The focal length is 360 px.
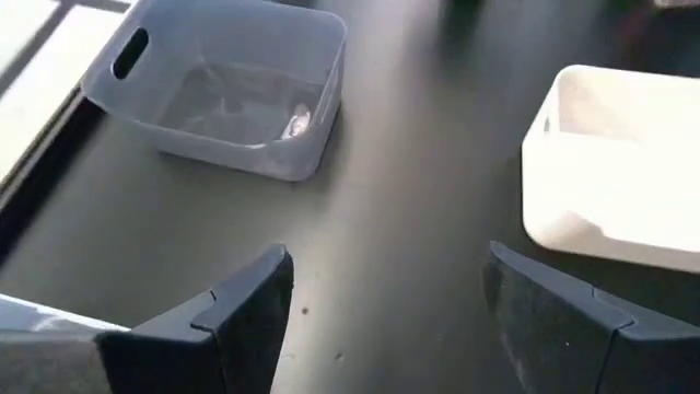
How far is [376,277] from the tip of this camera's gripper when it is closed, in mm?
198

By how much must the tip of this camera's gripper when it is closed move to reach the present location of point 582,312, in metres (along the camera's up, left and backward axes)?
(-0.001, -0.032, 0.046)

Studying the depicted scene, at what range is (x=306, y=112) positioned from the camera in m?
0.369

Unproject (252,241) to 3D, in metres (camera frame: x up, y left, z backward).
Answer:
(-0.036, 0.090, -0.315)

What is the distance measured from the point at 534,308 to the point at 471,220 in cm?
25.3

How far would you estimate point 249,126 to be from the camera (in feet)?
1.191

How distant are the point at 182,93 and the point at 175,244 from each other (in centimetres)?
16.8

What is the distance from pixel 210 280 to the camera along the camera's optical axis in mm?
301

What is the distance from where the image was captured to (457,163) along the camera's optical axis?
34.6cm

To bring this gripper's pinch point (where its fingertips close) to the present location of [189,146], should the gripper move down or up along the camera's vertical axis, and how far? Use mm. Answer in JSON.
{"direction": "up", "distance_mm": 68}

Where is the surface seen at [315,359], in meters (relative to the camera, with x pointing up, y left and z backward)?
(-0.124, 0.030, -0.276)

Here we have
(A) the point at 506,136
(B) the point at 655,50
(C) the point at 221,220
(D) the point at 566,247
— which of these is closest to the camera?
(D) the point at 566,247

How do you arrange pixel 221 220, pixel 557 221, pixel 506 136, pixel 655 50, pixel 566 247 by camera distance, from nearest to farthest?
1. pixel 557 221
2. pixel 566 247
3. pixel 221 220
4. pixel 506 136
5. pixel 655 50

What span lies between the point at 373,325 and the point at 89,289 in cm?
24.3

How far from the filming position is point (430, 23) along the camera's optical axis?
423 mm

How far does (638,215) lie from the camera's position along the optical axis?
320 millimetres

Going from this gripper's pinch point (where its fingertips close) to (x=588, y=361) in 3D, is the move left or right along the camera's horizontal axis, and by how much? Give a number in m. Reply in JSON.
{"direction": "right", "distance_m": 0.032}

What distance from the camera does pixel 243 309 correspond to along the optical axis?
0.068 m

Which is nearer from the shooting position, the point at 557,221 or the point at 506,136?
the point at 557,221

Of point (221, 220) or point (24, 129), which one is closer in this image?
point (221, 220)

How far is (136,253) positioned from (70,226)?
0.236 feet

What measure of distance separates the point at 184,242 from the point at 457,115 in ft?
0.965

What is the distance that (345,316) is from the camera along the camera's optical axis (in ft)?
0.948

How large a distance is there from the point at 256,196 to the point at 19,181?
218 millimetres

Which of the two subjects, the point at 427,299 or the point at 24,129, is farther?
the point at 24,129

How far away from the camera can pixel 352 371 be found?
0.273 meters

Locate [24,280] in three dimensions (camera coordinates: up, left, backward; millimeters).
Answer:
(-69, 283, -302)
